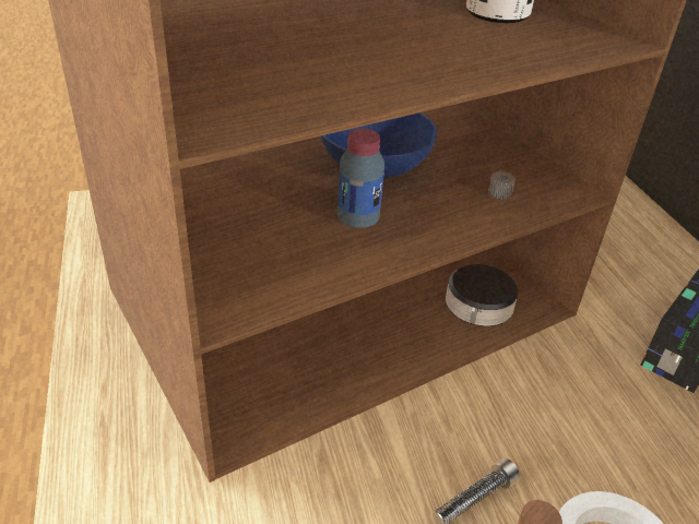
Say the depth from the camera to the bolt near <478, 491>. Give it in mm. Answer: Roughly 622 mm.
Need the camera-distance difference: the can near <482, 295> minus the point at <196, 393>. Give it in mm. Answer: Roughly 242 mm.
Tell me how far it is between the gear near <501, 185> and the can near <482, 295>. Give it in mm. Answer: Roughly 150 mm.
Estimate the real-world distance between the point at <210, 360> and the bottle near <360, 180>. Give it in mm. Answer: Roughly 272 mm.
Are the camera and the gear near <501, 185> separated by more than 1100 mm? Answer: No.
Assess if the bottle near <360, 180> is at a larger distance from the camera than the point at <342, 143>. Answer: No.
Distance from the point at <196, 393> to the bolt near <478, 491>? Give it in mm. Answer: Roughly 273 mm.
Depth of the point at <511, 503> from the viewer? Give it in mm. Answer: Roughly 636 mm.
